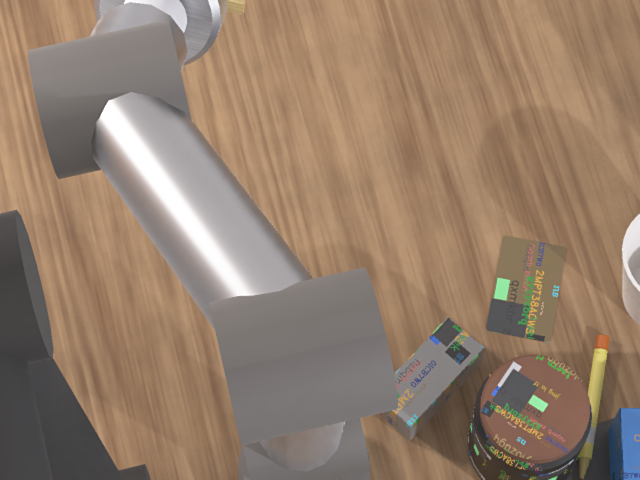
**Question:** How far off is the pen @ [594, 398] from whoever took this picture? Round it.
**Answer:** 1.4m

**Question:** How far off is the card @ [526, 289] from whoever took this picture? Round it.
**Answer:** 1.5m

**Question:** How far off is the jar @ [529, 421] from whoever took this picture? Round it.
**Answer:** 1.3m

